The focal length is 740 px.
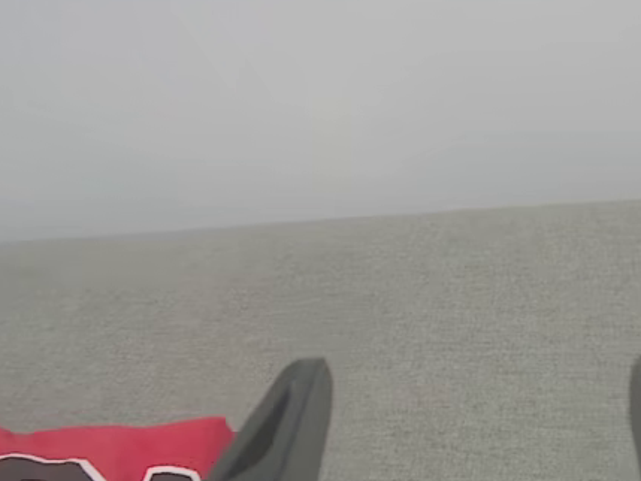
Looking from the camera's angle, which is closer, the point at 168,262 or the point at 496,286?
the point at 496,286

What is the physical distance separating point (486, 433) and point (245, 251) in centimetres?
22.2

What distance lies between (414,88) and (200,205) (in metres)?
0.227

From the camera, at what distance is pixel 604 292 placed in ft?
1.124

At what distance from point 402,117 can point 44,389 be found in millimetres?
353

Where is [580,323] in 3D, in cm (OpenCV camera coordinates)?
(11.9, 3.9, 32.5)

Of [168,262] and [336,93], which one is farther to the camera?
[336,93]

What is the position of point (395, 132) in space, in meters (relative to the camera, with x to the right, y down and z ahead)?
(0.064, -0.091, 0.624)

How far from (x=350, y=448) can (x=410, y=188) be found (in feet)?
1.247

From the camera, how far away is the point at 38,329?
43.7cm

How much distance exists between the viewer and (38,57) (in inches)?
26.48

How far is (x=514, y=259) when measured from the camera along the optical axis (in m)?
0.385

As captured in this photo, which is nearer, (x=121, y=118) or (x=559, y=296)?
(x=559, y=296)

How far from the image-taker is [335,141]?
2.103 feet

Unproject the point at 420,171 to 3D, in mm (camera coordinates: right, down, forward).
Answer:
(87, -60, 634)

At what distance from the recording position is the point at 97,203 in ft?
2.387

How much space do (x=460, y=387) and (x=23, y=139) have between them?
0.538 m

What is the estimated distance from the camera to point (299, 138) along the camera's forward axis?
64.8 cm

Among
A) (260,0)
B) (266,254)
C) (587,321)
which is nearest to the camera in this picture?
(587,321)

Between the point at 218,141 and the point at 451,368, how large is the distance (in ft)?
1.321

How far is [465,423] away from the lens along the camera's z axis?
0.288 m

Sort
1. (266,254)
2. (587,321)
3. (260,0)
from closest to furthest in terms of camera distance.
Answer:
1. (587,321)
2. (266,254)
3. (260,0)

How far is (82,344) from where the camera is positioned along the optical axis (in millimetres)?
409
